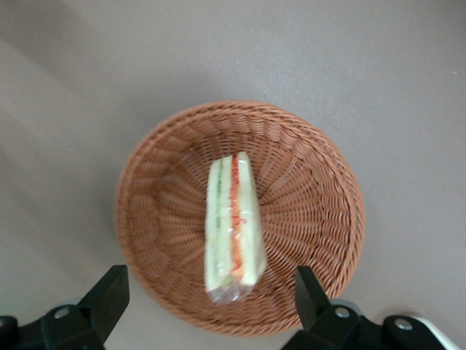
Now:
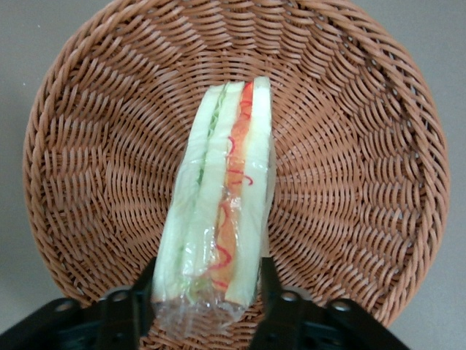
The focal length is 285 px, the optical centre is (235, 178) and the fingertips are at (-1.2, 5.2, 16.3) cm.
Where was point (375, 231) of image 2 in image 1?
[332, 226]
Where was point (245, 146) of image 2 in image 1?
[238, 201]
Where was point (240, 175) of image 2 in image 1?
[238, 219]
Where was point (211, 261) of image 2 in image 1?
[232, 267]
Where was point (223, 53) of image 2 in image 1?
[216, 137]
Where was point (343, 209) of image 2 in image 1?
[311, 215]
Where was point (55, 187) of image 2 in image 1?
[134, 238]
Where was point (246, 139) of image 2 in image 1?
[238, 197]
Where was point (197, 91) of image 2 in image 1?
[205, 164]
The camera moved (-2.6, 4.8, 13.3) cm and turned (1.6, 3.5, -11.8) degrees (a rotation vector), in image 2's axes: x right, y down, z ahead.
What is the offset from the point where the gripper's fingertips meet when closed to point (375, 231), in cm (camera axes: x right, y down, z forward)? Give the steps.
In image 1: (332, 226)
Lens distortion: small
Corrected for the turn = (332, 226) rotated by (-1.6, -3.5, 11.8) degrees = (301, 250)
Shift in x = 301 - 375 = -74 px
Pixels from centre = 301 - 235 = 66 px
Depth = (focal length * move right - pixels from centre * move ahead) / shift = (285 * (-2.6) - 66 * 13.3) / (-74) = (-741 - 877.8) / (-74) = -1618.8 / (-74) = 21.9 cm
Right of the camera = (x - centre x) * depth / focal length = (375 - 235) * 21.9 / 285 = 10.8 cm
Down from the camera = (y - centre y) * depth / focal length = (231 - 178) * 21.9 / 285 = 4.1 cm
From the fingertips = (right, down, depth) - fingertips = (10.8, 4.1, 21.9) - (-1.2, 5.2, 16.3) = (12.0, -1.1, 5.6) cm
Between the fingers? no
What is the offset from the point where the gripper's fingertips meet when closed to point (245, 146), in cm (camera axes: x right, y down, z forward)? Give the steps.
In image 1: (238, 201)
Lens distortion: small
Corrected for the turn = (238, 201) rotated by (-1.6, -3.5, 11.8) degrees = (215, 207)
Shift in y = 207 - 146 = 61 px
Pixels from centre = 207 - 178 = 29 px
Depth = (focal length * move down - pixels from centre * move ahead) / shift = (285 * 4.8 - 29 * 13.3) / 61 = (1368 - 385.7) / 61 = 982.3 / 61 = 16.1 cm
Right of the camera = (x - centre x) * depth / focal length = (245 - 235) * 16.1 / 285 = 0.6 cm
Down from the camera = (y - centre y) * depth / focal length = (146 - 178) * 16.1 / 285 = -1.8 cm
From the fingertips = (right, down, depth) - fingertips = (0.6, -1.8, 16.1) - (-1.2, 5.2, 16.3) = (1.8, -7.0, -0.2) cm
Between the fingers? no
